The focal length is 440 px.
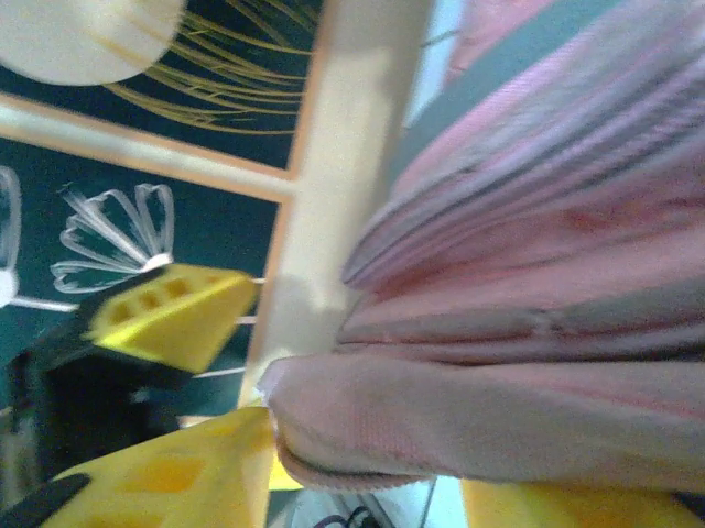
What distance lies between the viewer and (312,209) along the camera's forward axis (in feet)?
1.947

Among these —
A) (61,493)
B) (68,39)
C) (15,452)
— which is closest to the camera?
(61,493)

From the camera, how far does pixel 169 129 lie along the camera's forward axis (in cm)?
51.4

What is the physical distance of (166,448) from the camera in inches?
2.88

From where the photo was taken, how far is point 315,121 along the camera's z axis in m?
0.575

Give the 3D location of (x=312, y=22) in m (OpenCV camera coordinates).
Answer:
(-0.051, -0.315, 0.553)

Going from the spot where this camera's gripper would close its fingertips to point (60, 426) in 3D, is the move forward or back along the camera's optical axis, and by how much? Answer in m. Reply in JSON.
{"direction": "forward", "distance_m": 0.057}

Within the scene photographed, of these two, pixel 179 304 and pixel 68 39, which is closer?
pixel 179 304

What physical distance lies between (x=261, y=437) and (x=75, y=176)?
1.688 ft

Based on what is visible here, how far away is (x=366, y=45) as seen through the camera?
58.0 cm

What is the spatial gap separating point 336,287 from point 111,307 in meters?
0.459

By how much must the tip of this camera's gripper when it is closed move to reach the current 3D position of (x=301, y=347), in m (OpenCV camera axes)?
(-0.075, 0.078, 0.529)

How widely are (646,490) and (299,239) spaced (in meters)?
0.552

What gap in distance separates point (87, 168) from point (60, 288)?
14.2cm

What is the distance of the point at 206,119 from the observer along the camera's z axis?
52.7 centimetres

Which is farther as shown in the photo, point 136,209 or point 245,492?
point 136,209

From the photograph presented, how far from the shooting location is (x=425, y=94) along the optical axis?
0.499 m

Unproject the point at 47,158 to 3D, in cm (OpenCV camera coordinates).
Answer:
(-33.4, -12.1, 47.3)

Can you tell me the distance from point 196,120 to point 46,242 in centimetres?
22.0

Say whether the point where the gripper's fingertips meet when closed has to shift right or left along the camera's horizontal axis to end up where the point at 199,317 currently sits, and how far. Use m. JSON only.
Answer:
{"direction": "left", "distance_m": 0.066}

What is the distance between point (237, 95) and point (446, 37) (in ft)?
0.841

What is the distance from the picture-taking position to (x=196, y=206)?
1.769 ft

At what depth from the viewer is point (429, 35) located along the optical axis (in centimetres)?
51.6

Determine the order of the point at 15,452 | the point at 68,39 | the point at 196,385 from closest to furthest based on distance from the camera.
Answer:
the point at 15,452, the point at 68,39, the point at 196,385

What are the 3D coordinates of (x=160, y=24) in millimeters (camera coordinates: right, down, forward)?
(-219, -279, 492)

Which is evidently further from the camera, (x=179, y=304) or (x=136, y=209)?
(x=136, y=209)

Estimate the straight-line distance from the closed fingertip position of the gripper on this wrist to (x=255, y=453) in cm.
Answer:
2.3
